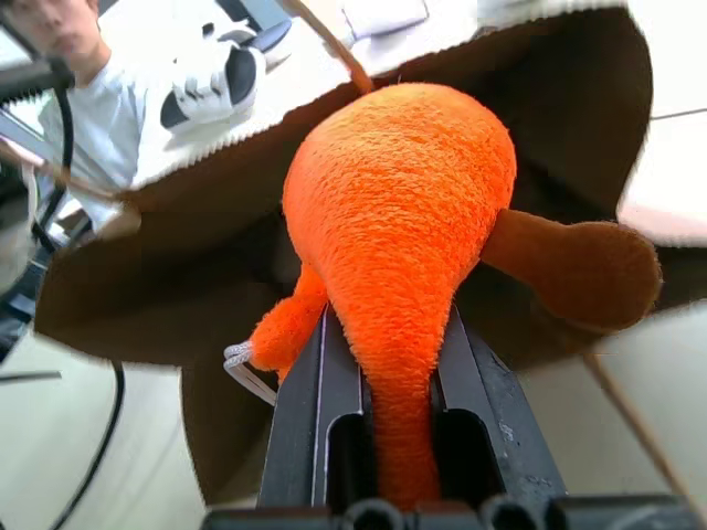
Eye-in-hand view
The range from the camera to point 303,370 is 7.1 cm.
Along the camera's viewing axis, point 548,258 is 8.8 cm out.
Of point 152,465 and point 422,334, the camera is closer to point 422,334.
